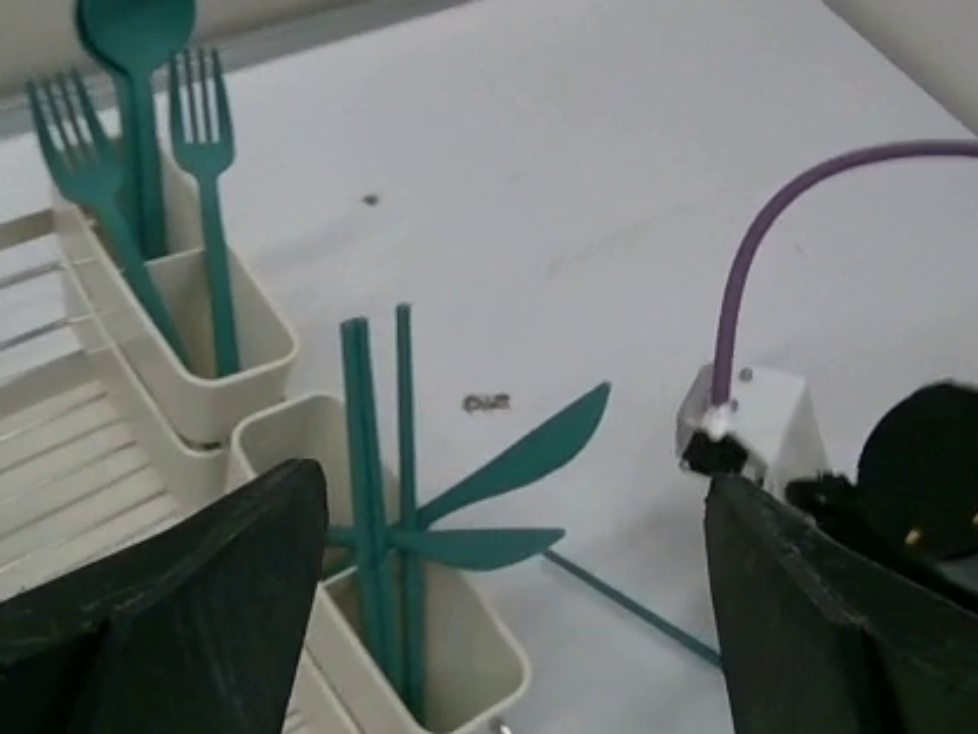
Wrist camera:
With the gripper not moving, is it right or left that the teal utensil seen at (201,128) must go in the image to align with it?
right
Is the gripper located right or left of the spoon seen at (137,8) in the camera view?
right
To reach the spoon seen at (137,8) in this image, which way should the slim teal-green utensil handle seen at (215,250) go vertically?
up
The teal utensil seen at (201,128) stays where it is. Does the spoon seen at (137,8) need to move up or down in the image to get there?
down
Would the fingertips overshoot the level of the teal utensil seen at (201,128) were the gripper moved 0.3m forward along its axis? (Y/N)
Y
